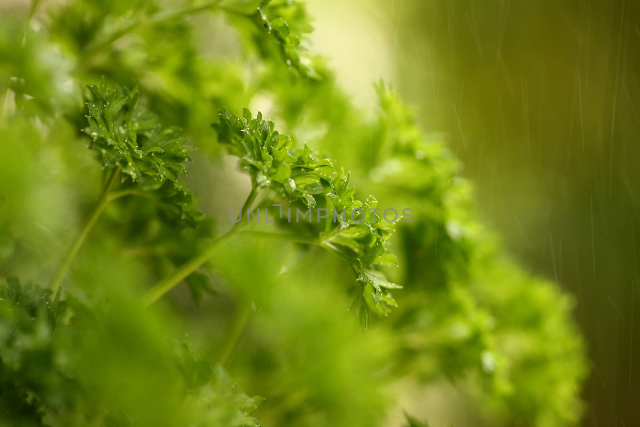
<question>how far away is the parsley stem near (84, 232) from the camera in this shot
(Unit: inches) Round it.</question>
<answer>6</answer>
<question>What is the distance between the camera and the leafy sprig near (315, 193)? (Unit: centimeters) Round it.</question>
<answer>13</answer>
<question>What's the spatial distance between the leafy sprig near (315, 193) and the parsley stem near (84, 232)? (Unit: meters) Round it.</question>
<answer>0.05</answer>
